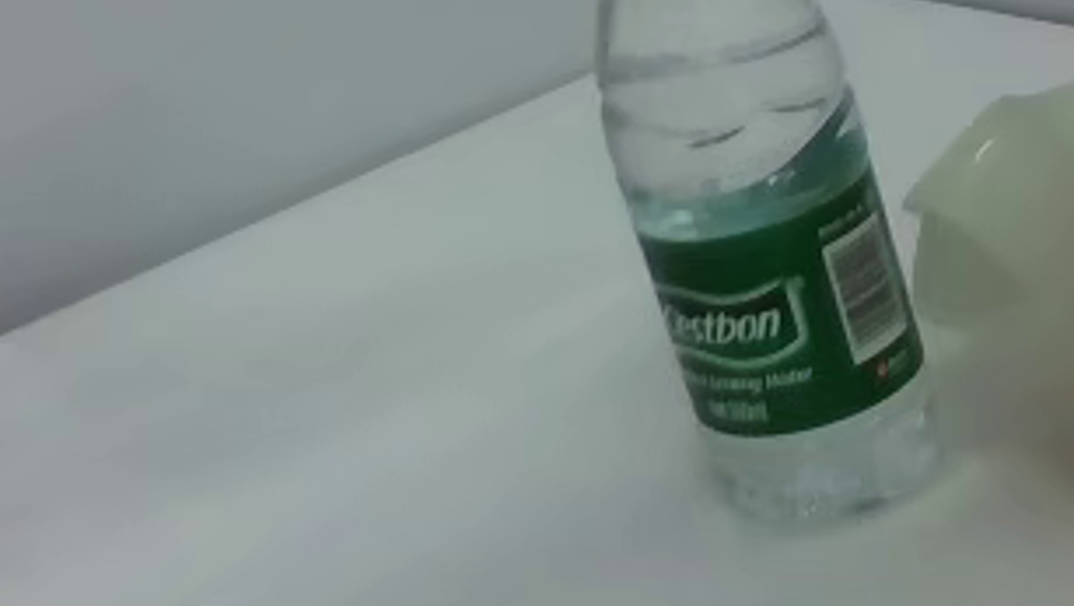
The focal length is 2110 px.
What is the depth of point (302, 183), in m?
0.945
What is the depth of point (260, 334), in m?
0.789
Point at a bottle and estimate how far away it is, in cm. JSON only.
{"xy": [729, 117], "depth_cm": 48.7}
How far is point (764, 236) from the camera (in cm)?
49.0
